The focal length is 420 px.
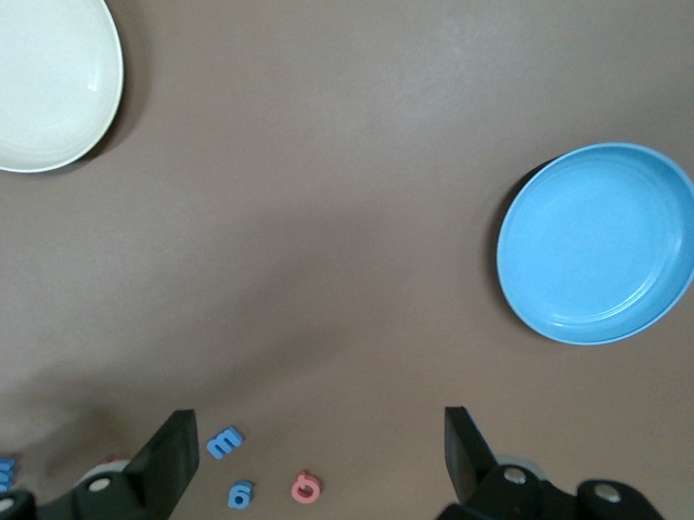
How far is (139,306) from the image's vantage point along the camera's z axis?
0.436m

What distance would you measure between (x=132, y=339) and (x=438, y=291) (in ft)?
1.075

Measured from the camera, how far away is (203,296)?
43.4 cm

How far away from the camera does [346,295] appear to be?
435 millimetres

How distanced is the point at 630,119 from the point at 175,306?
0.487 m

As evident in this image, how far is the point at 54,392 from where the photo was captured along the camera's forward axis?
46.0cm

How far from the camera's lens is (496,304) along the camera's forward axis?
1.436 feet

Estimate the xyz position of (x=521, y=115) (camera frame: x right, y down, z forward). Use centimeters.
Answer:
(16.2, -13.9, 39.4)

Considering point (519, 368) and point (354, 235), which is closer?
point (354, 235)

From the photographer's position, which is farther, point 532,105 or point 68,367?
point 68,367

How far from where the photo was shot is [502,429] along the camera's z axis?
0.473 metres

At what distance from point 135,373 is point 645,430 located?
577 mm

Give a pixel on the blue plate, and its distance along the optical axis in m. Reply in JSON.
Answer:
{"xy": [596, 244], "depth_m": 0.420}

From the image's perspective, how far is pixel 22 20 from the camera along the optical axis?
1.212 feet

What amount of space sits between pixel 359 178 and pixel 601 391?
356 mm

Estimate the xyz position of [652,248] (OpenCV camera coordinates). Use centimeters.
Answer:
(30.5, -1.3, 41.9)

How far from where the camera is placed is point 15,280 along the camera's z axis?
1.409ft

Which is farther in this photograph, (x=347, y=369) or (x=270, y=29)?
(x=347, y=369)
